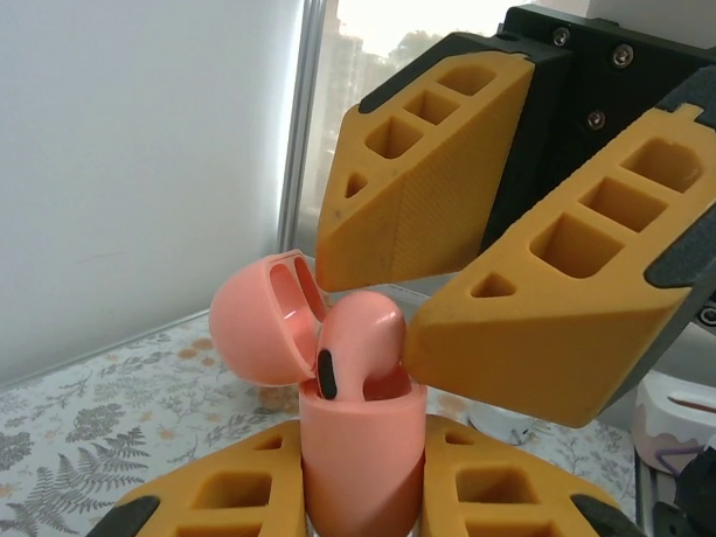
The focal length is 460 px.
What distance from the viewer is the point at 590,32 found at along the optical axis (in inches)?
4.35

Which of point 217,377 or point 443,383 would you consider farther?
point 217,377

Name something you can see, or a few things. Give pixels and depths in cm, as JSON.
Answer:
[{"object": "white wall", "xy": [125, 169], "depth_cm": 68.4}, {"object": "charging case", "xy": [362, 472], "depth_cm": 6.8}]

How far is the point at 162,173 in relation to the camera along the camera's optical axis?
0.739 meters

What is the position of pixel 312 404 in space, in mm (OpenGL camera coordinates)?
(-7, -21, -70)

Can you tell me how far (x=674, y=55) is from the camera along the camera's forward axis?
101 mm

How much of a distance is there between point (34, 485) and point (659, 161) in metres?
0.564

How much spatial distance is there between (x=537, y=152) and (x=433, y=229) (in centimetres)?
4.2

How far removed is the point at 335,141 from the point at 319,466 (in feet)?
3.023

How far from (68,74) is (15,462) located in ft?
1.516

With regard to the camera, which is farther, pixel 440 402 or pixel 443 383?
pixel 440 402

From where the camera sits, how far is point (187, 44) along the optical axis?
2.318ft

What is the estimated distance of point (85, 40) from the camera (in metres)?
0.582

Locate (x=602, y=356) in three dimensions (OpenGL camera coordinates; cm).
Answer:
(3.8, -1.4, -7.1)

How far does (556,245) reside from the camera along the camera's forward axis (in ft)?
0.258

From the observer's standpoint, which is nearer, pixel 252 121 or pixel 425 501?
pixel 425 501

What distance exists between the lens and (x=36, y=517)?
40.8 centimetres

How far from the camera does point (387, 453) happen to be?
68mm
